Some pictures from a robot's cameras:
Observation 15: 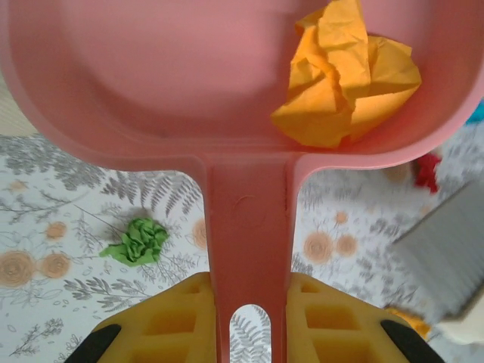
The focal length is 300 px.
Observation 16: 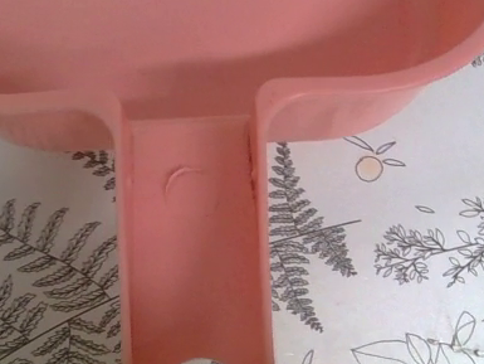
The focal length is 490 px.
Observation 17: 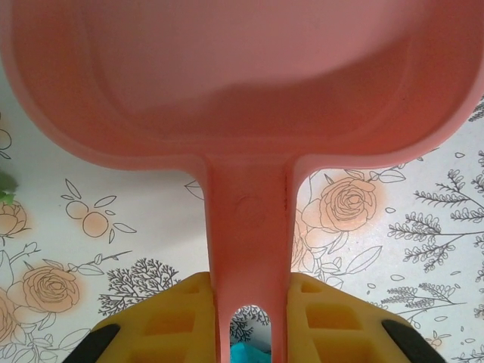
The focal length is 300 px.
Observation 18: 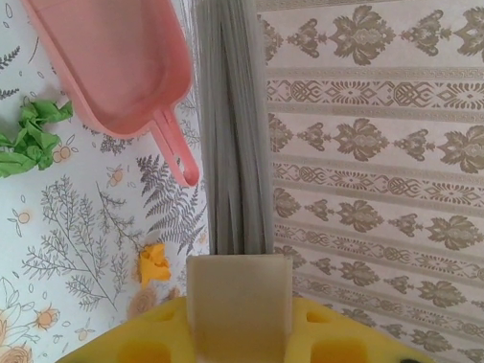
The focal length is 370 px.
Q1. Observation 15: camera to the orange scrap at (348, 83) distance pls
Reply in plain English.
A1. The depth is 4.0 inches.

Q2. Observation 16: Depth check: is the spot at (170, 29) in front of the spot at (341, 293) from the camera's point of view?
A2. yes

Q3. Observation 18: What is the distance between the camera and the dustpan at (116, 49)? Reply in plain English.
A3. Close to 12.6 inches.

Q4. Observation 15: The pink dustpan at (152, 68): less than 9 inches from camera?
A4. yes

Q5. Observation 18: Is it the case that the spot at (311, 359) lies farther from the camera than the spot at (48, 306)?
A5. no

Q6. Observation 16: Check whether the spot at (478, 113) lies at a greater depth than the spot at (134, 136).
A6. yes

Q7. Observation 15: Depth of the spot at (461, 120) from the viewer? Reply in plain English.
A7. Depth: 3.1 inches.

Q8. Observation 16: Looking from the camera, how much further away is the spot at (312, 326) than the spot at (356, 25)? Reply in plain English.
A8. Close to 1.0 inches.

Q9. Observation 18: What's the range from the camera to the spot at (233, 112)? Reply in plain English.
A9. It's about 3.4 inches away.

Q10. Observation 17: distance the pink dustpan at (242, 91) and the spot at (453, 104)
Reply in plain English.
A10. Straight line: 2.7 inches.

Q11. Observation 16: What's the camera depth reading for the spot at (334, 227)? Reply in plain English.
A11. Estimated at 5.9 inches.

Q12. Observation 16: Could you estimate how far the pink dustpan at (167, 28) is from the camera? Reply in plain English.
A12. 4.4 inches from the camera.

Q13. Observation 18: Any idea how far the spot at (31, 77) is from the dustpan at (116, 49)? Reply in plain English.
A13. The distance is about 3.3 inches.

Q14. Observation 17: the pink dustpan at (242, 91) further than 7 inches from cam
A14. no

